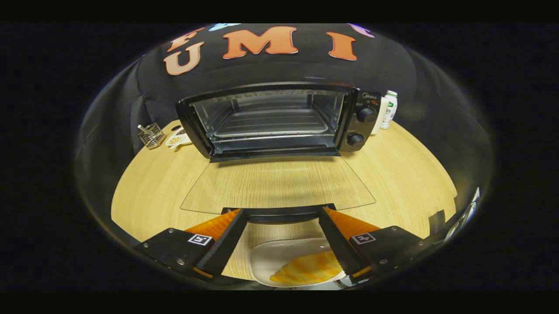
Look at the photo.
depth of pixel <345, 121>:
0.247 meters
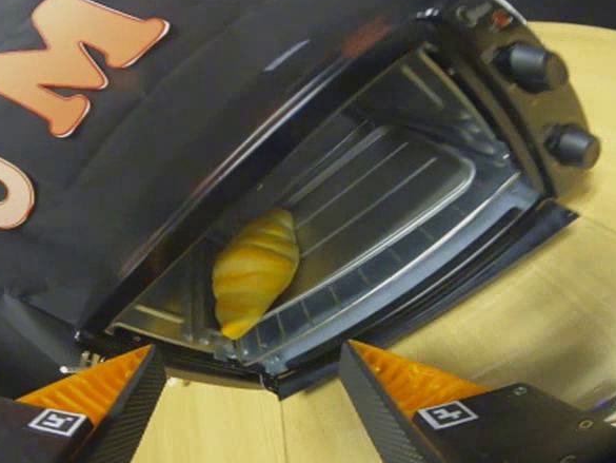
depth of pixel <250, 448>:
0.289 meters
